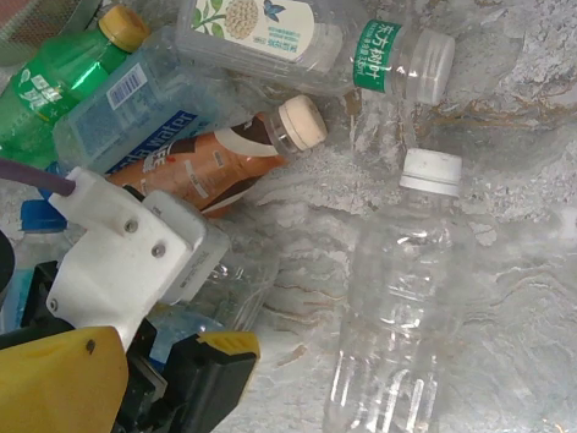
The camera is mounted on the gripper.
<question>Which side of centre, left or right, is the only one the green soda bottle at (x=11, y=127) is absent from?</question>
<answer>right</answer>
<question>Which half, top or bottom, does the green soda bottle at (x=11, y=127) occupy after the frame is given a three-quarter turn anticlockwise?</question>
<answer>top</answer>
